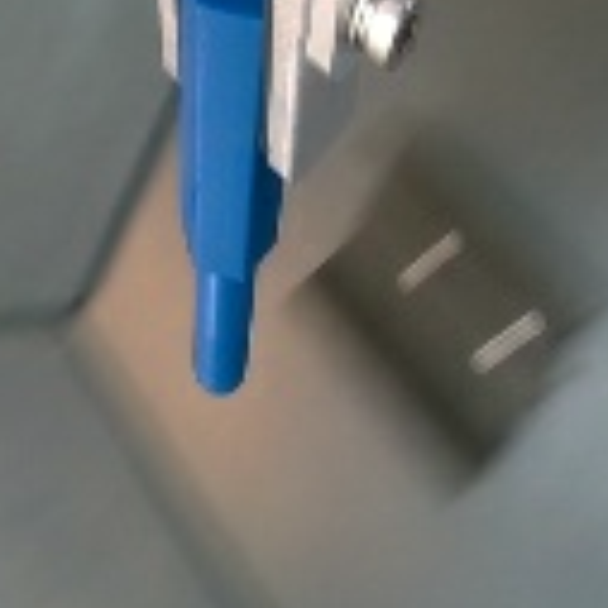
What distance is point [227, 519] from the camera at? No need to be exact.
~49 cm
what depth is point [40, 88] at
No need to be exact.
~48 cm
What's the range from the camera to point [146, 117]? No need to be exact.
~50 cm
